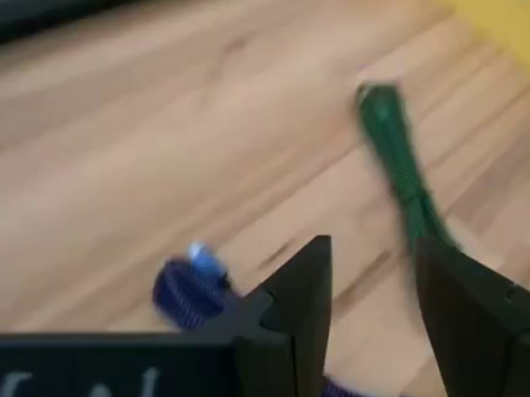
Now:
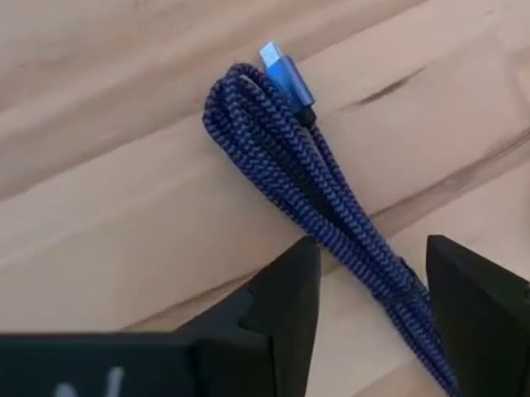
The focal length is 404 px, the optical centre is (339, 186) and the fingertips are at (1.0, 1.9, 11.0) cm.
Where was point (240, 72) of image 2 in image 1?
[174, 265]
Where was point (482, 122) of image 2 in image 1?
[349, 257]
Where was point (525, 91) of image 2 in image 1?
[371, 232]
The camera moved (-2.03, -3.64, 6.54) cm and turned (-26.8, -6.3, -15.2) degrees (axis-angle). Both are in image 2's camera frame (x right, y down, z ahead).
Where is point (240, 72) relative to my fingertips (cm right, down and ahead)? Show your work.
In image 1: (174, 265)
Lens distortion: small
Corrected for the turn = (174, 265) rotated by (26.8, 6.3, 15.2) degrees = (229, 33)
Parallax in y = 33 − 72 = -39 px
Pixels from centre = 33 − 186 = -153 px
Depth = (focal length × move down − pixels from centre × move ahead) / parallax = (404 × (-3.64) − (-153) × 6.54) / (-39) = (-1470.56 − (-1000.62)) / (-39) = -469.94 / (-39) = 12.0 cm
Right of the camera = (x − centre x) × depth / focal length = (240 − 339) × 12.0 / 404 = -2.9 cm
Down from the camera = (y − centre y) × depth / focal length = (72 − 186) × 12.0 / 404 = -3.4 cm
Offset = (right, down, depth) − fingertips = (-2.9, -3.4, 12.0) − (1.0, 1.9, 11.0) = (-3.9, -5.3, 1.0) cm
If I closed now, would that point be between the fingertips? no
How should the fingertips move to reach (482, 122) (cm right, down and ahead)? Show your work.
In image 1: (349, 257)
Lens distortion: small
Corrected for the turn = (349, 257) rotated by (26.8, 6.3, 15.2) degrees = (401, 72)
Parallax in x = 401 − 482 = -81 px
Pixels from centre = 401 − 339 = 62 px
Depth = (focal length × move right − pixels from centre × move ahead) / parallax = (404 × (-2.03) − 62 × 6.54) / (-81) = (-820.12 − 405.48) / (-81) = -1225.6 / (-81) = 15.1 cm
Right of the camera = (x − centre x) × depth / focal length = (482 − 339) × 15.1 / 404 = 5.3 cm
Down from the camera = (y − centre y) × depth / focal length = (122 − 186) × 15.1 / 404 = -2.4 cm
Offset = (right, down, depth) − fingertips = (5.3, -2.4, 15.1) − (1.0, 1.9, 11.0) = (4.3, -4.3, 4.1) cm
If I closed now, would that point be between the fingertips? no
